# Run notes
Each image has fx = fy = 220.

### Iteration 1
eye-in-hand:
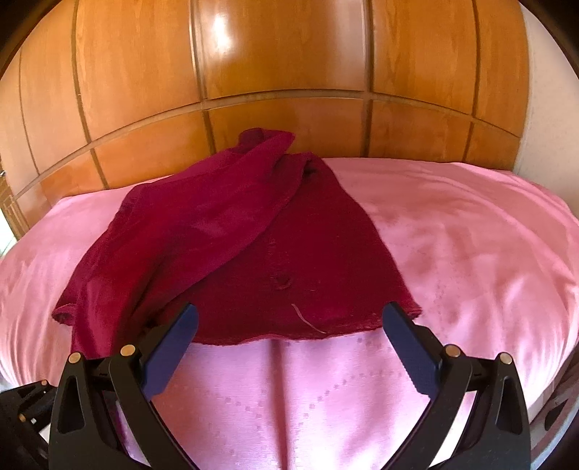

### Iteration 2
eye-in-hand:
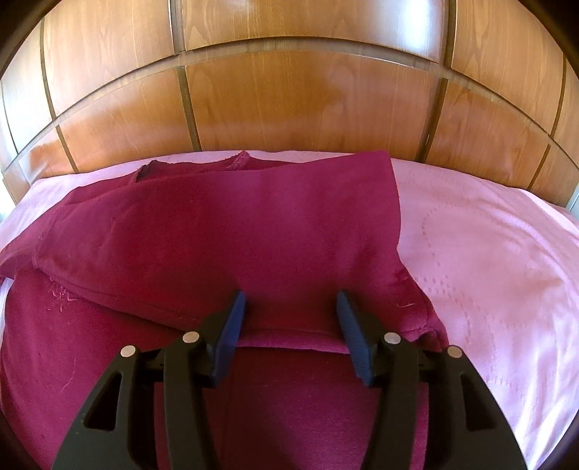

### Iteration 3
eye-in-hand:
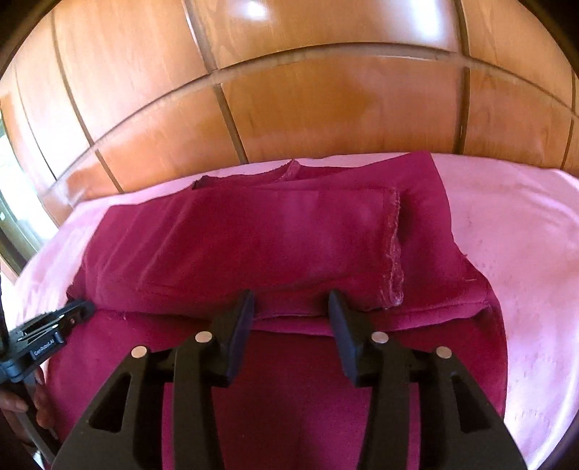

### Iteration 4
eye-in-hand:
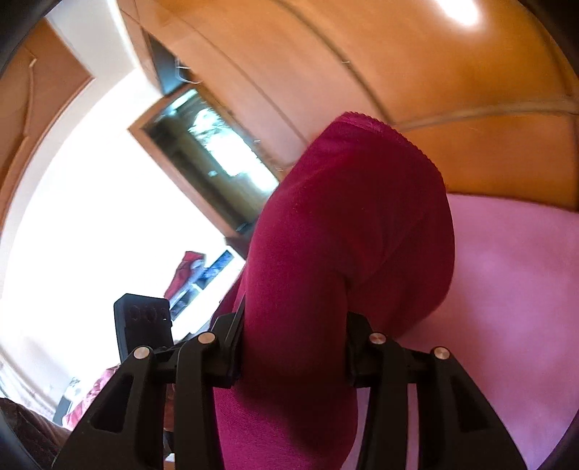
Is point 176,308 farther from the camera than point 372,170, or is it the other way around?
point 176,308
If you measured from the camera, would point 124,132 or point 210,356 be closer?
point 210,356
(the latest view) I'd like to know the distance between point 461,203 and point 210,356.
17.9 inches
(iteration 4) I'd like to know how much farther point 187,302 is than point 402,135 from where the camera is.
65.0 inches
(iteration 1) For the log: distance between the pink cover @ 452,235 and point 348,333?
8.6 inches
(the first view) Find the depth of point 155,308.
6.7 inches
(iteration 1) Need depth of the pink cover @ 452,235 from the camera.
9.9 inches
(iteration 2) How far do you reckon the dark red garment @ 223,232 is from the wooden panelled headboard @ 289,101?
8.8 inches
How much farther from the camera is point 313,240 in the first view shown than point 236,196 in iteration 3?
2.3 inches
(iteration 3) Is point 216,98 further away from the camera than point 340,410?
yes
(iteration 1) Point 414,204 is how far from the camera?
12.1 inches
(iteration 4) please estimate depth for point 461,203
12.9 inches
